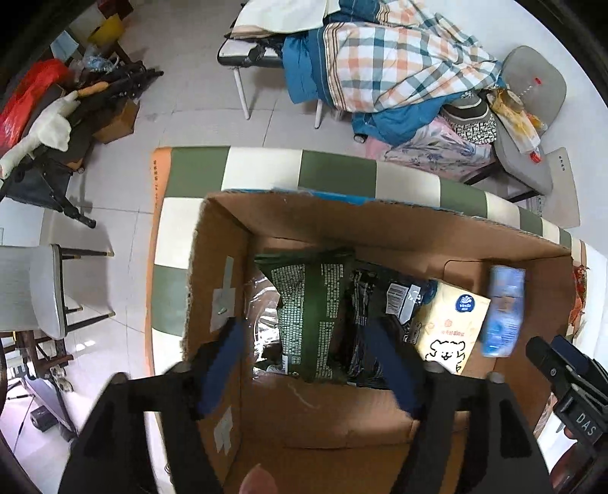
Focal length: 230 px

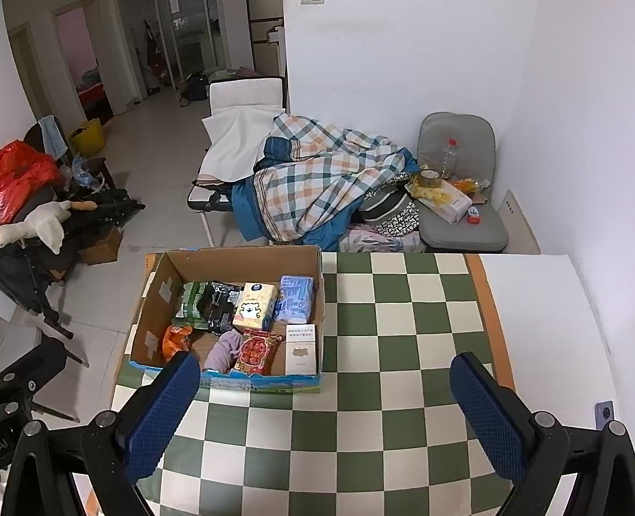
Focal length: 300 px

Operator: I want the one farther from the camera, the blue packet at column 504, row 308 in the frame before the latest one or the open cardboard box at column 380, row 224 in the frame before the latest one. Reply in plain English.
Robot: Of the two, the blue packet at column 504, row 308 in the frame before the latest one and the open cardboard box at column 380, row 224 in the frame before the latest one, the farther is the blue packet.
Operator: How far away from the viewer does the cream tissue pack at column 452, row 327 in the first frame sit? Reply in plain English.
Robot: The z-distance from the camera to the cream tissue pack at column 452, row 327 in the first frame is 16.9 cm.
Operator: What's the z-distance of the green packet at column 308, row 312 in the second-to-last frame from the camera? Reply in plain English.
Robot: The estimated depth of the green packet at column 308, row 312 in the second-to-last frame from the camera is 16.4 cm.
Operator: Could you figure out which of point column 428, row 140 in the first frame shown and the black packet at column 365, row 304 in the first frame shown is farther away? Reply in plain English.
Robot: Of point column 428, row 140 in the first frame shown and the black packet at column 365, row 304 in the first frame shown, the more remote from the camera is point column 428, row 140 in the first frame shown.
